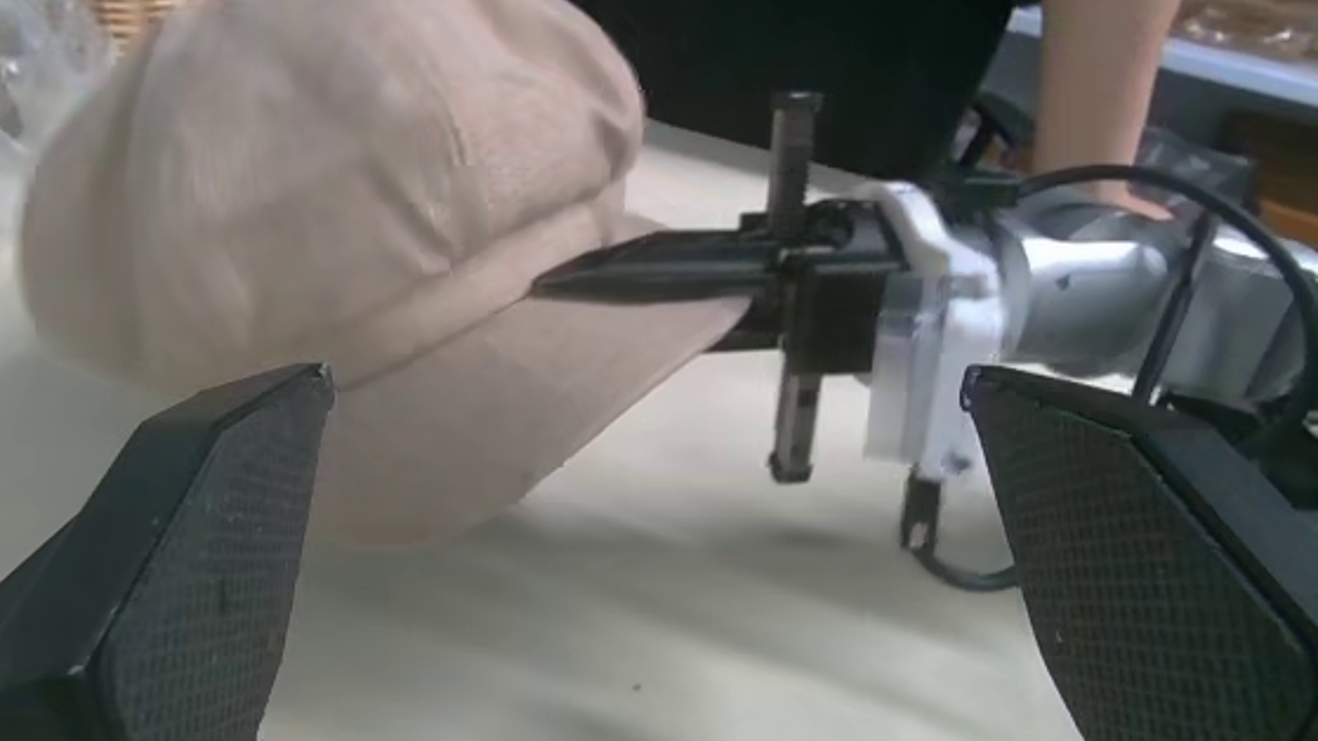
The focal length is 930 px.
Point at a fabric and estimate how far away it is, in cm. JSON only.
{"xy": [345, 156], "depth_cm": 23.4}
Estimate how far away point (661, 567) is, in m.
0.352
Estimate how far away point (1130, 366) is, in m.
0.283
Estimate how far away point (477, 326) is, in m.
0.248
